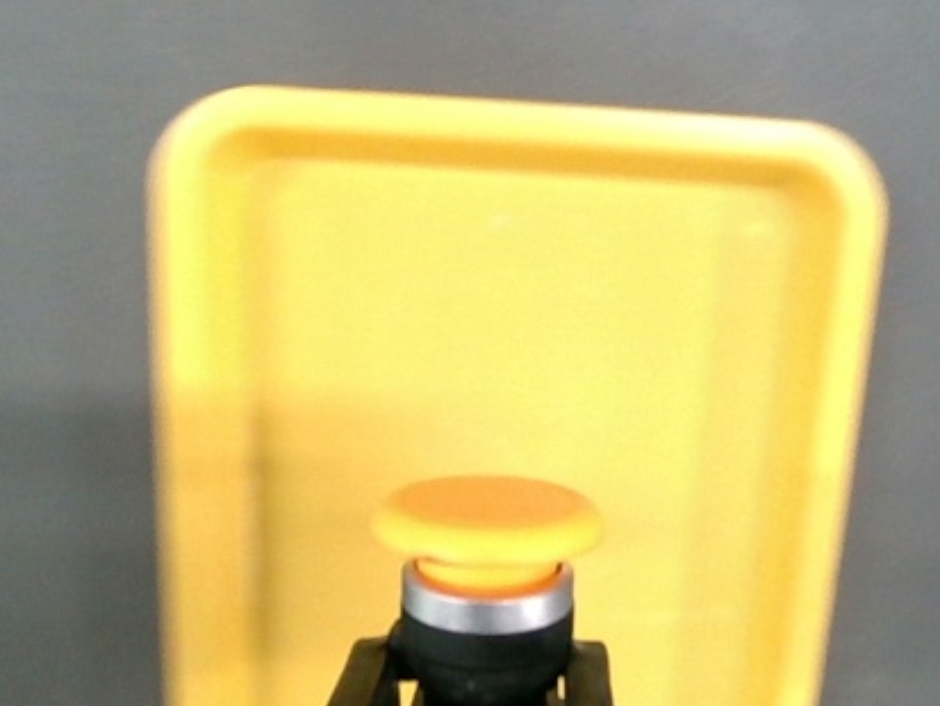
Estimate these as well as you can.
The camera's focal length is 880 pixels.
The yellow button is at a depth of 6 in.
